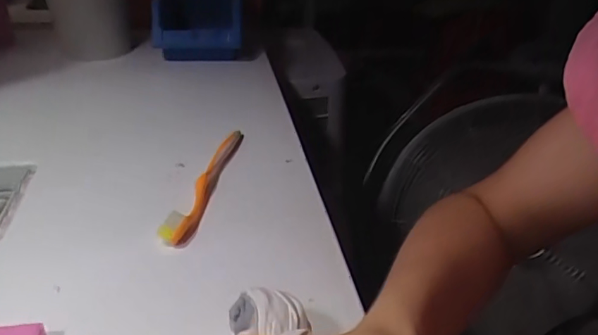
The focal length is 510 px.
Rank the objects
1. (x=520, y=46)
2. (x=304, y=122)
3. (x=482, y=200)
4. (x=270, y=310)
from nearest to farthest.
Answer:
1. (x=270, y=310)
2. (x=482, y=200)
3. (x=304, y=122)
4. (x=520, y=46)

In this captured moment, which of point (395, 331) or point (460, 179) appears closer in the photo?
point (395, 331)

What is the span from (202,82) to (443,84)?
0.504 meters

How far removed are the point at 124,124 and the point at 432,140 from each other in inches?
22.77

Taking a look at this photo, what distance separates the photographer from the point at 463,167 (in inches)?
40.24

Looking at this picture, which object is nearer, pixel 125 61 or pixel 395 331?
pixel 395 331

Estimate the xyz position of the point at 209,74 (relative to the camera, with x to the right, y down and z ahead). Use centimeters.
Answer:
(-13.3, -13.8, 75.5)

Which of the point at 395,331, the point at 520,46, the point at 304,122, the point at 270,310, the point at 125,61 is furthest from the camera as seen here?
the point at 520,46

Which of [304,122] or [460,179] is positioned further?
[460,179]

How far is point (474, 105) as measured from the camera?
3.350ft

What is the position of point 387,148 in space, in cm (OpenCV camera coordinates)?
(18.4, -4.0, 105.4)

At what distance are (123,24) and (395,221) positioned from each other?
2.046ft

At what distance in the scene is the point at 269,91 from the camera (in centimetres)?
81.7

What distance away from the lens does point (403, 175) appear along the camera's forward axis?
1.043 m

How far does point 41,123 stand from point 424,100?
701 millimetres

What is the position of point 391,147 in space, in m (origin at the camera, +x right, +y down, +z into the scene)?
(0.192, -0.042, 1.055)

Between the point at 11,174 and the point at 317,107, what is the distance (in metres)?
0.513

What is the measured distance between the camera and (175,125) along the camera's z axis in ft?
2.649

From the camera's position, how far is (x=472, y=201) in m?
0.339

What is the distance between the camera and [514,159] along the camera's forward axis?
332 mm

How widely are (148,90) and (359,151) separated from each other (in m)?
0.445

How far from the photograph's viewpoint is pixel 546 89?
0.992 metres

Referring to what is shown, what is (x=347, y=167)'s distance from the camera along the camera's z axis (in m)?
1.005
